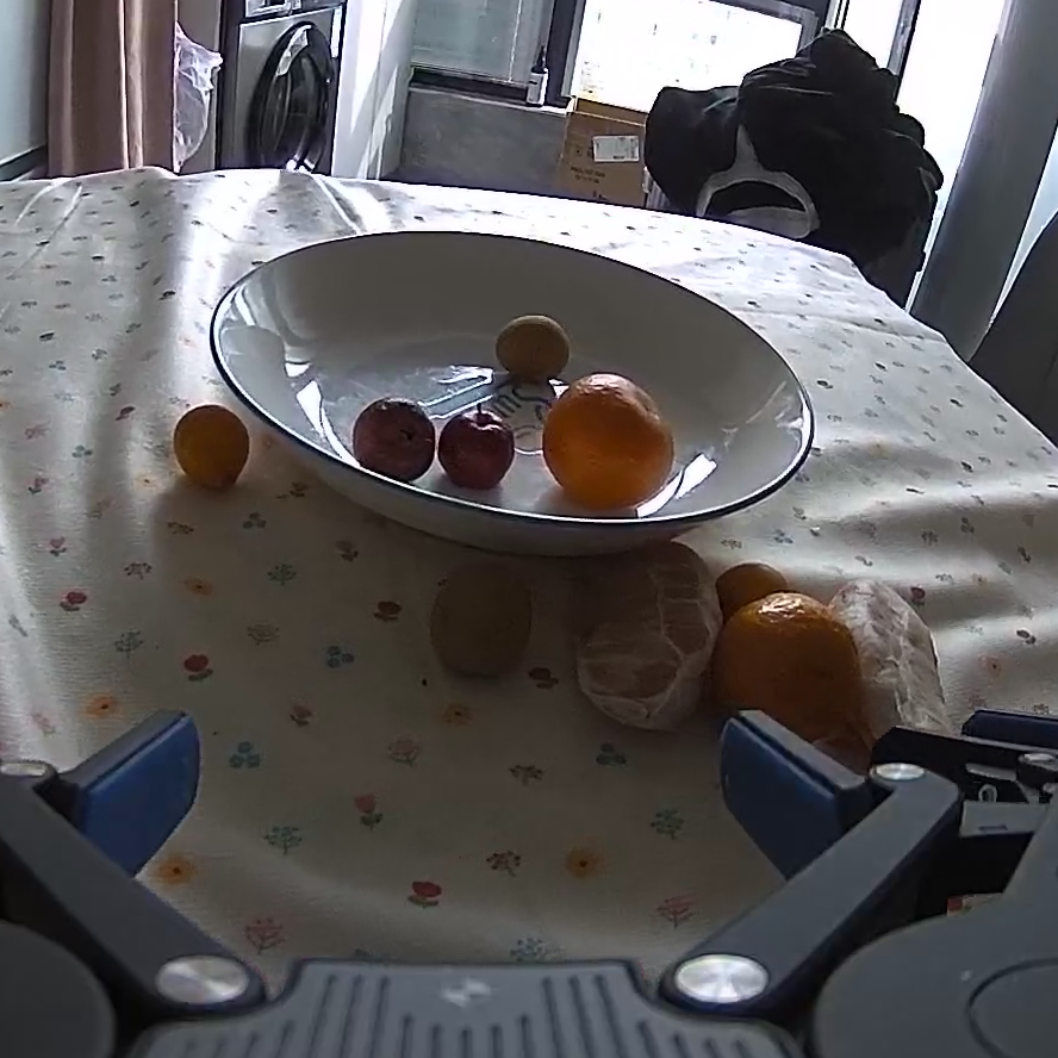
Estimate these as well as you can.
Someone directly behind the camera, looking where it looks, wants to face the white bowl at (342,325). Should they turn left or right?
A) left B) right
A)

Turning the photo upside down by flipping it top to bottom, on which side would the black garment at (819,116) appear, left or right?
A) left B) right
B)

